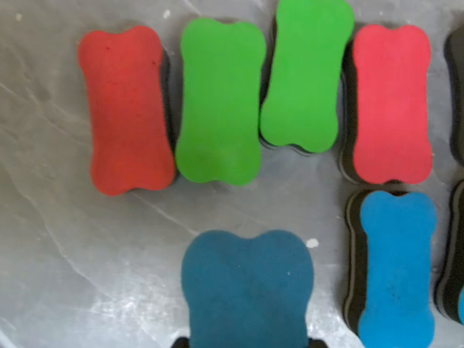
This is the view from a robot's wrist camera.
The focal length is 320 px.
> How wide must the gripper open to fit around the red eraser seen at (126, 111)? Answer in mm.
33 mm
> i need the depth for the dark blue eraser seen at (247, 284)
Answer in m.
0.094 m
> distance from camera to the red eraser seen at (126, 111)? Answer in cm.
14.5 cm
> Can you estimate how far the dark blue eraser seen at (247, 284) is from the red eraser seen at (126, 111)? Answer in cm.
9.5 cm
